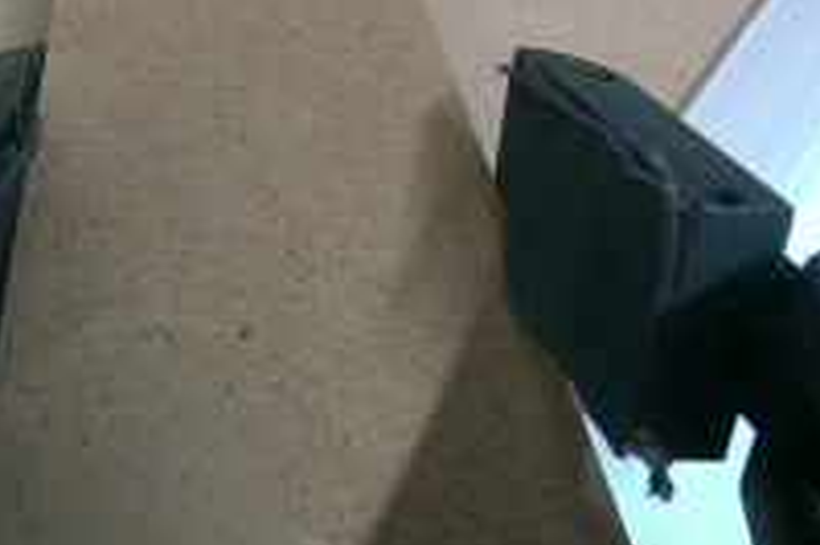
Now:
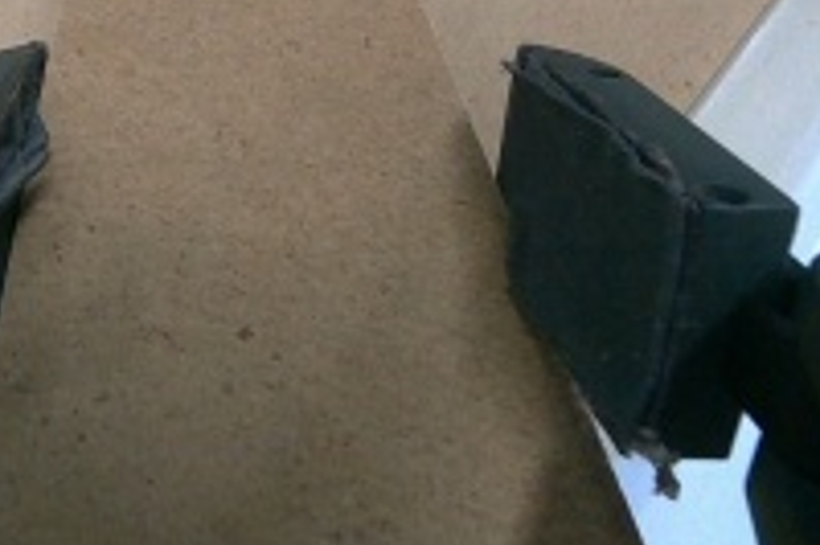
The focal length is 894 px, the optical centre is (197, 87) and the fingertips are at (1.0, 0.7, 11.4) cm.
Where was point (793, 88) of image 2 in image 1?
[784, 81]
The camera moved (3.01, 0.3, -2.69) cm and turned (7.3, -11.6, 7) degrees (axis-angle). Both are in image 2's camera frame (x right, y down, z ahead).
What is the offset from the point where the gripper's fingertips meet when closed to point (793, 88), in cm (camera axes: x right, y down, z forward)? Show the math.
In image 1: (784, 81)
Lens distortion: small
Without the rotation = (784, 81) rotated by (-7.3, 11.6, -7) degrees = (1090, 107)
Parallax in x = 1090 - 793 = 297 px
Pixels from centre = 1090 - 197 = 893 px
Depth = (focal length * move right - pixels from centre * move ahead) / parallax = (894 * 3.01 - 893 * (-2.69)) / 297 = (2690.94 - (-2402.17)) / 297 = 5093.11 / 297 = 17.1 cm
Right of the camera = (x - centre x) * depth / focal length = (793 - 197) * 17.1 / 894 = 11.4 cm
Down from the camera = (y - centre y) * depth / focal length = (88 - 87) * 17.1 / 894 = 0.0 cm
From the fingertips = (right, down, depth) - fingertips = (11.4, 0.0, 17.1) - (1.0, 0.7, 11.4) = (10.4, -0.7, 5.7) cm
Between the fingers? no
